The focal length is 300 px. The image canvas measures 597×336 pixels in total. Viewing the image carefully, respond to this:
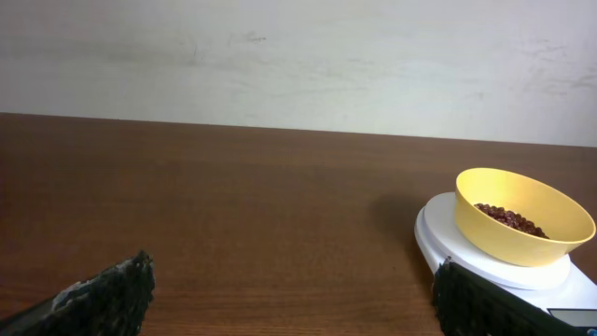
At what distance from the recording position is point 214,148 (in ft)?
1.74

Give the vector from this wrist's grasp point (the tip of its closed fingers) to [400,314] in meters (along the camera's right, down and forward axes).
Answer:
(0.094, 0.100, 0.181)

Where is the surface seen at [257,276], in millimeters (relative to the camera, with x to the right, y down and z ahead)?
(-41, 108, 301)

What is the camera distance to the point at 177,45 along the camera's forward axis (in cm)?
53.7

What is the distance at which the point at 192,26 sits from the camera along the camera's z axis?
52.3cm

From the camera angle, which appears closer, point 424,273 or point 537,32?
point 424,273

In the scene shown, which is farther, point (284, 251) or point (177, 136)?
point (177, 136)

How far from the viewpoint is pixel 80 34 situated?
20.48 inches

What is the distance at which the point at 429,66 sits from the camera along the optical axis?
57.4 cm

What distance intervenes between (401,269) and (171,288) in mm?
233

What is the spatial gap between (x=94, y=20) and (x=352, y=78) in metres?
0.46

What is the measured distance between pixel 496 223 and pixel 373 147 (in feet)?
1.08

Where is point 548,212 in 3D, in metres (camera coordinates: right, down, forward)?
(0.268, 0.047, 0.322)

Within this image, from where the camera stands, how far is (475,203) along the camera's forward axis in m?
0.35

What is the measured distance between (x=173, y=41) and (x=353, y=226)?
44.3 cm

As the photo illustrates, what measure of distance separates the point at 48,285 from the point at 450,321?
335mm

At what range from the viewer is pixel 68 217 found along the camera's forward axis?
1.159ft

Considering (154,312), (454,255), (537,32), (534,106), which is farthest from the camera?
(534,106)

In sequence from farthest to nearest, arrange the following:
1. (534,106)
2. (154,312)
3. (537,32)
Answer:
(534,106), (537,32), (154,312)

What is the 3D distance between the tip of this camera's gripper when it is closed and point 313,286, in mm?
218

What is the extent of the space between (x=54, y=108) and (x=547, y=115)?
1.00m

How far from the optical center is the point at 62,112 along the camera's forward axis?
1.932 ft

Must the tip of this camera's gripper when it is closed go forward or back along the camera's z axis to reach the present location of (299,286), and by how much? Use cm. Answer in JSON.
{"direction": "forward", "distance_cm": 20.0}

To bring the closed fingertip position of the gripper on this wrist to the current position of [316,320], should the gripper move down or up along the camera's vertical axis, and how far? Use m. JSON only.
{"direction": "down", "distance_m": 0.100}

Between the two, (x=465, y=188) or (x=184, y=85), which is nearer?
(x=465, y=188)

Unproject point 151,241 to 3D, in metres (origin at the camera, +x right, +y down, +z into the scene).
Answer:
(-0.162, 0.080, 0.331)

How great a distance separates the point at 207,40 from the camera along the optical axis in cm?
53.6
